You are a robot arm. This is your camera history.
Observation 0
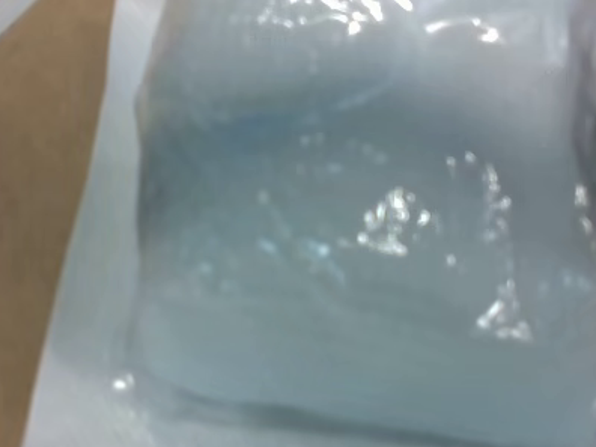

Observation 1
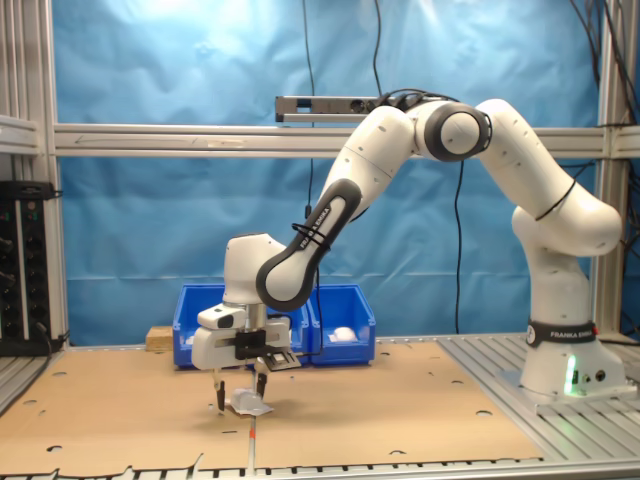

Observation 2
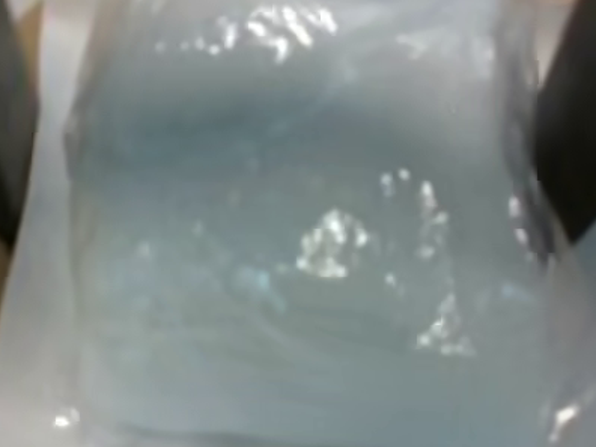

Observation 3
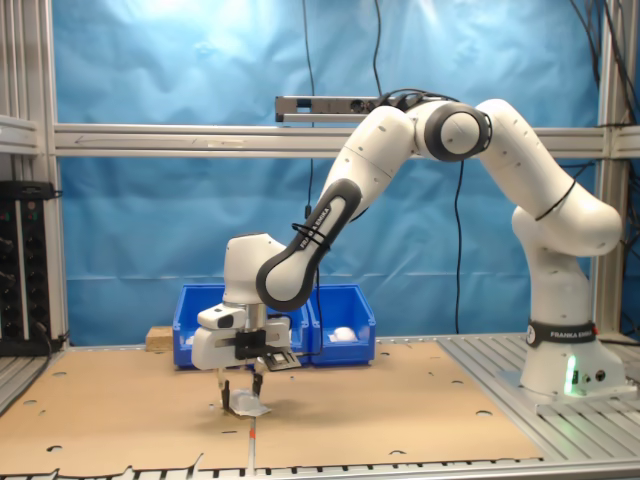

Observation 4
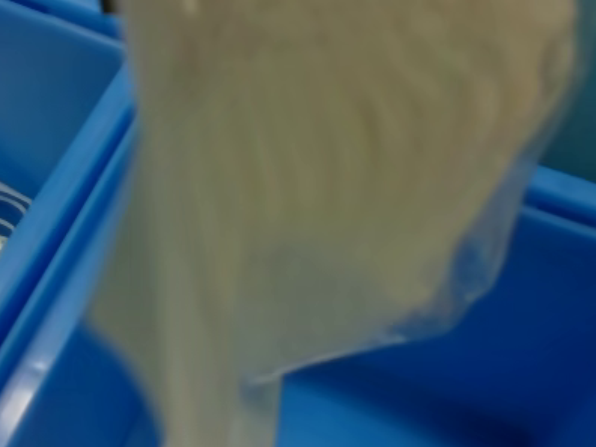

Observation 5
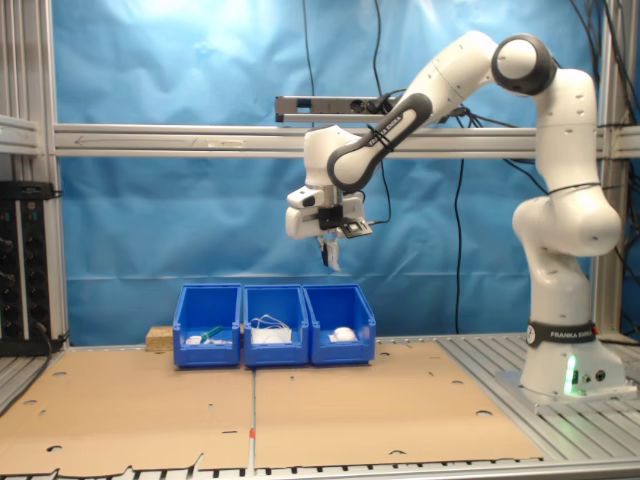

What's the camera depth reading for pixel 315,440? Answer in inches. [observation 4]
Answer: 12.4 in
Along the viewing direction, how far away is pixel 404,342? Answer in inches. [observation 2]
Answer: 3.7 in
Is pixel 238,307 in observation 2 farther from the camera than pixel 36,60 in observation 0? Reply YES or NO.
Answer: NO
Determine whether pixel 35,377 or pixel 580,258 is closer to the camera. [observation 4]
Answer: pixel 35,377
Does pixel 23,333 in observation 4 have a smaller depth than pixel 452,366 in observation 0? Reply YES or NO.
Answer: NO
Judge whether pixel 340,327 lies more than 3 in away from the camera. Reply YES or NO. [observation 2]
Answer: YES
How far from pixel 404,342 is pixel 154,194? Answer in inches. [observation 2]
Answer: 1.2 in
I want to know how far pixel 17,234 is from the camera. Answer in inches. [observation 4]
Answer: 8.4 in
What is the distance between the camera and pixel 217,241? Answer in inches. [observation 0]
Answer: 4.3 in
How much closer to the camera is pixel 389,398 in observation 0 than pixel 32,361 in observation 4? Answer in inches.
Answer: 3.9 in
